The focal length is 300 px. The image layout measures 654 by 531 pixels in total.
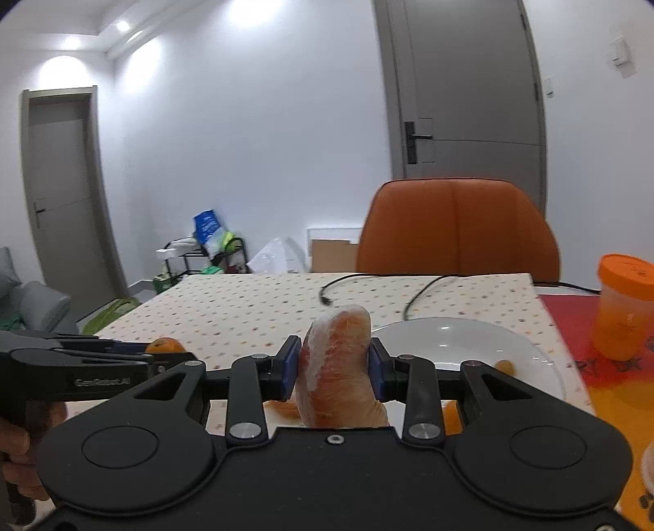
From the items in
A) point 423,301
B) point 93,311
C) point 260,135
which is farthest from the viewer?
point 93,311

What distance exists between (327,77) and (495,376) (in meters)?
1.81

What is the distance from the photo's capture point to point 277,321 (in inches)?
16.64

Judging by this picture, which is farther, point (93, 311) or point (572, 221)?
point (93, 311)

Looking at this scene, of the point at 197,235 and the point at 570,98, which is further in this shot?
the point at 197,235

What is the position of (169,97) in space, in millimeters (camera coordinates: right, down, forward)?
(-1262, -1312, 1777)

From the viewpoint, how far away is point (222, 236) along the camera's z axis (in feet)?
6.34

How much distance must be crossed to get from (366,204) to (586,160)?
1.20 m

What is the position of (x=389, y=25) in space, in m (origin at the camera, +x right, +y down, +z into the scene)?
(0.293, -1.360, 1.270)

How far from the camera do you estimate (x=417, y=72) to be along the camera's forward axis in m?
1.34

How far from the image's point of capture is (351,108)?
152.6cm

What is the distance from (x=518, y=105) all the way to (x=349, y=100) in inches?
37.00

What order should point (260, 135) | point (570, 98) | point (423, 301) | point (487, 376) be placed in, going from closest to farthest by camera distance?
point (487, 376), point (423, 301), point (570, 98), point (260, 135)

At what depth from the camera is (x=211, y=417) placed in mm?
252

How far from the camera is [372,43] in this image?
1345mm

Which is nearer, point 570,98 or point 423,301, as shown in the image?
point 423,301

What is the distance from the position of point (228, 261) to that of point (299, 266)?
48.8 centimetres

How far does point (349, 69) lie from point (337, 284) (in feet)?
4.83

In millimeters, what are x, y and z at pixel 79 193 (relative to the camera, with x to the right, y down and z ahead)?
(-2284, -686, 1934)

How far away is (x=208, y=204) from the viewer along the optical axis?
2.00 metres

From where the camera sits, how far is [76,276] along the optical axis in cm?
195.6

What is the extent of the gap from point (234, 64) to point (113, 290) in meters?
2.27

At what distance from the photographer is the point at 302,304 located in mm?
468
